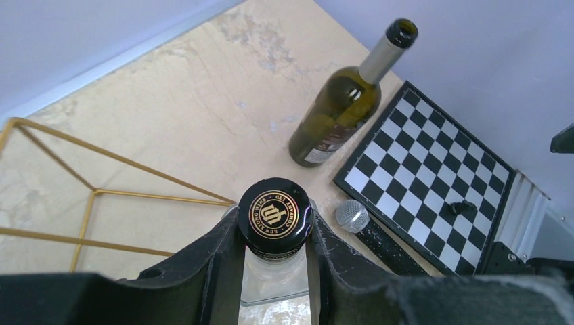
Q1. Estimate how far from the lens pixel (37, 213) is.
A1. The depth is 38.2 centimetres.

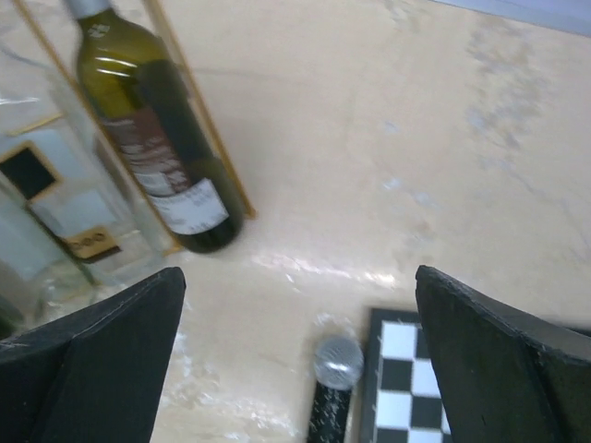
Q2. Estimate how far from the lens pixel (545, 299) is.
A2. The depth is 46.2 centimetres.

